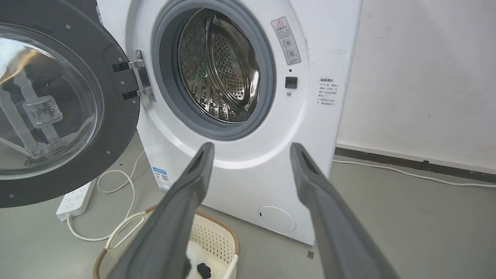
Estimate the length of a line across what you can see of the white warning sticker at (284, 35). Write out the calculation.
Physical size ~ 8.1 cm
Endpoints: (277, 19), (296, 63)
Size in pixels = sqrt((296 - 277)**2 + (63 - 19)**2) = 48 px
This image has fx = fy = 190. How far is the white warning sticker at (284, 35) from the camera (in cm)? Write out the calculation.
Depth = focal length * physical size / size in pixels = 190 * 8.1 / 48 = 32.1 cm
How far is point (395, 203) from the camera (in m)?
0.677
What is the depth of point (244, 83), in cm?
78.7
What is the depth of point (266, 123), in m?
0.432
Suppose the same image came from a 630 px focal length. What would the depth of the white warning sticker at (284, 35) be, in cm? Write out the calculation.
Depth = focal length * physical size / size in pixels = 630 * 8.1 / 48 = 106.3 cm
